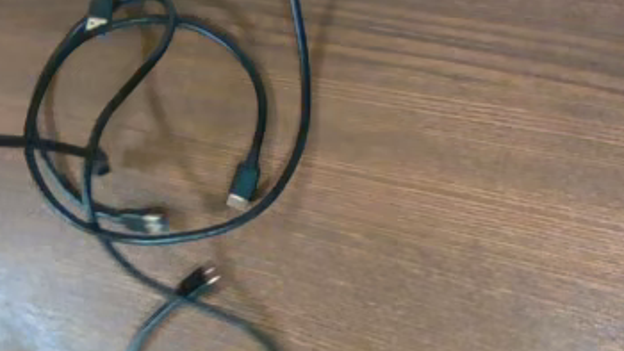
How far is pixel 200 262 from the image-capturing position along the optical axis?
0.360m

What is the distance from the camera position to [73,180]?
0.394m

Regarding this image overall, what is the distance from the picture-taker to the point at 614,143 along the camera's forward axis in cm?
32.3

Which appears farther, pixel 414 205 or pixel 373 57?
pixel 373 57

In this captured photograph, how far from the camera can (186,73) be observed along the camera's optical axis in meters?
0.392

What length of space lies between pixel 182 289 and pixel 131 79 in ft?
0.494

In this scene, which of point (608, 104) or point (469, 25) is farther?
point (469, 25)

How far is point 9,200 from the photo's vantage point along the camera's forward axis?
402mm

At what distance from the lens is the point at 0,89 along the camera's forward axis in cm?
42.4

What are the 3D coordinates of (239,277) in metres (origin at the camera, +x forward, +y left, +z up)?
(0.353, 0.045, -0.063)

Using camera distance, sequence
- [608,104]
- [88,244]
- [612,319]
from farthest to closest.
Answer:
[88,244]
[608,104]
[612,319]

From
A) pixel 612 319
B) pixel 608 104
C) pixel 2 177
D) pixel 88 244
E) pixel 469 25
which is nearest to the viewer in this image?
pixel 612 319

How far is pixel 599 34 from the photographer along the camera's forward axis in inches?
13.29

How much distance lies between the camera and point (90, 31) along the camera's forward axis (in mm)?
415

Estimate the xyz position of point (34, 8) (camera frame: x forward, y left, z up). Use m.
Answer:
(0.433, 0.209, 0.126)

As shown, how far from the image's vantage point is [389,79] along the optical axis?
35.9cm

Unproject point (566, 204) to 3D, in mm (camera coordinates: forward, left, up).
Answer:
(321, -137, -16)

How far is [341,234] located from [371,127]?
0.220 ft

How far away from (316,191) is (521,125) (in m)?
0.122

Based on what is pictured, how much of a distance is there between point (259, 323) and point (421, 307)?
0.316 ft

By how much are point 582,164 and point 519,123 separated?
0.131 feet

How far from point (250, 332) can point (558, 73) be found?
0.760 feet

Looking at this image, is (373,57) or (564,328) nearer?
(564,328)
